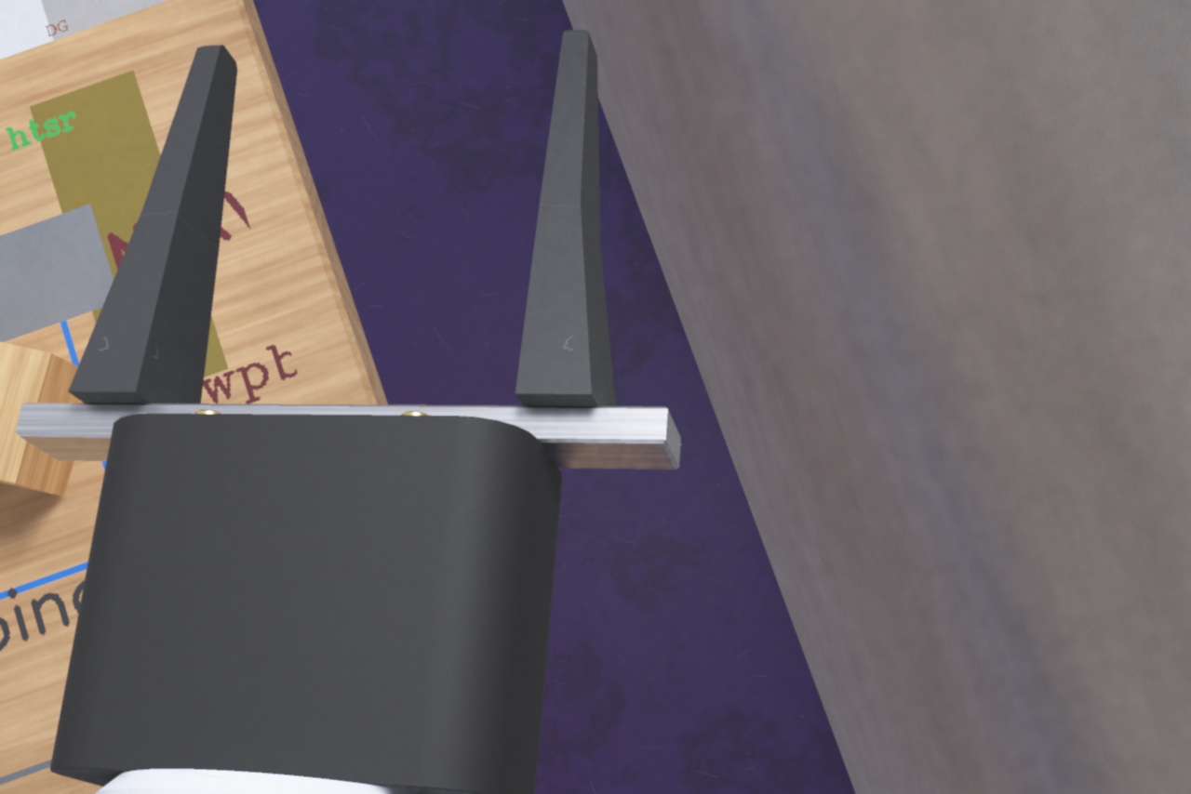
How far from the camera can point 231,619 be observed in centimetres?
24.2

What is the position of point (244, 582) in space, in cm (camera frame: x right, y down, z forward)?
(-5.2, 2.7, 24.4)

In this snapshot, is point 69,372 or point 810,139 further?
point 810,139

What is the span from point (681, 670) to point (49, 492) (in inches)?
30.84

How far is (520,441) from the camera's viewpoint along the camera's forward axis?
0.249 m

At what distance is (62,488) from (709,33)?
29.0cm

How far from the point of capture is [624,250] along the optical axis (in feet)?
4.104

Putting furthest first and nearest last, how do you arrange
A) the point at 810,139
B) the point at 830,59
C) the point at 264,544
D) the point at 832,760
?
1. the point at 832,760
2. the point at 810,139
3. the point at 830,59
4. the point at 264,544

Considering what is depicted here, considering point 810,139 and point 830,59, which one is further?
point 810,139

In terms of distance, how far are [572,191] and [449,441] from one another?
0.162 ft

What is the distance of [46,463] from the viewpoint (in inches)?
18.09

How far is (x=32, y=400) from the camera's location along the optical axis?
44.5 cm

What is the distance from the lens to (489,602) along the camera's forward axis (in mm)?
239

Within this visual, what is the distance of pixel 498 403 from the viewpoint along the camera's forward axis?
4.058ft

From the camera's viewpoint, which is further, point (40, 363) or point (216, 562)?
point (40, 363)

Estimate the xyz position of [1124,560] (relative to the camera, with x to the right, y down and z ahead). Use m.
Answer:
(0.105, 0.032, 0.327)

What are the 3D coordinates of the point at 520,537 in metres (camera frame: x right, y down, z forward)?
(-0.011, 0.021, 0.246)

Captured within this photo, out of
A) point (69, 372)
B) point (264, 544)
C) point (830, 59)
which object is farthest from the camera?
point (69, 372)

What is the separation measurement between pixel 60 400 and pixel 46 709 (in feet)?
0.289

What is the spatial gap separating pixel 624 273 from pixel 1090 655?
88.6cm

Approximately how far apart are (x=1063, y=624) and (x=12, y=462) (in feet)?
0.901

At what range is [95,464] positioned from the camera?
1.568ft

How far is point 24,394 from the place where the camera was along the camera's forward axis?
17.52 inches
